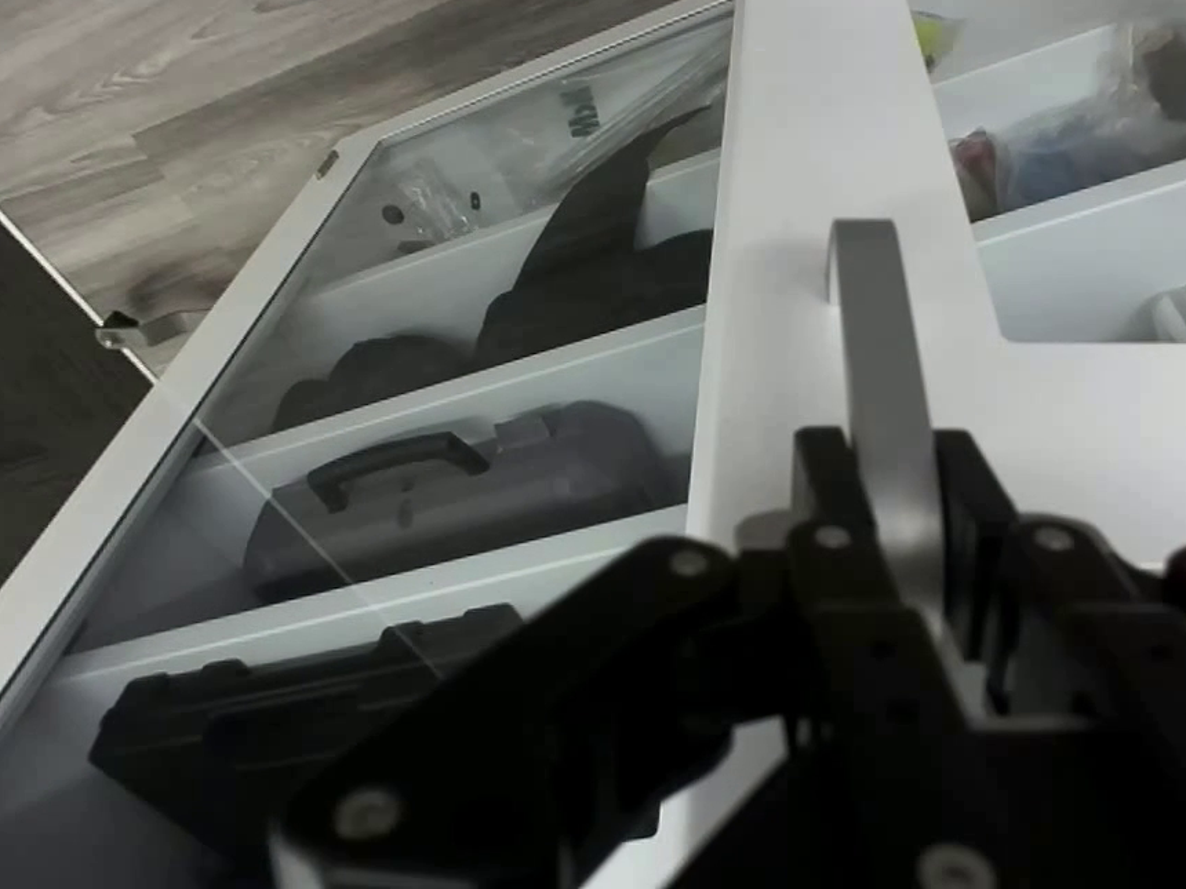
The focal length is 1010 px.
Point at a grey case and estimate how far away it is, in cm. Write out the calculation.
Location: (426, 498)
Edges: (248, 541), (650, 442)
Size in pixels = √((650 − 248)² + (541 − 442)²) = 414 px
Actual size ≈ 33.3 cm
Distance from the camera = focal length × actual size ÷ size in pixels = 1010 × 33.3 ÷ 414 = 81.2 cm
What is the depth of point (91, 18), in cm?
132.4
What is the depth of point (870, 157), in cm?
25.5
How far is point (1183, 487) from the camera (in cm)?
18.4
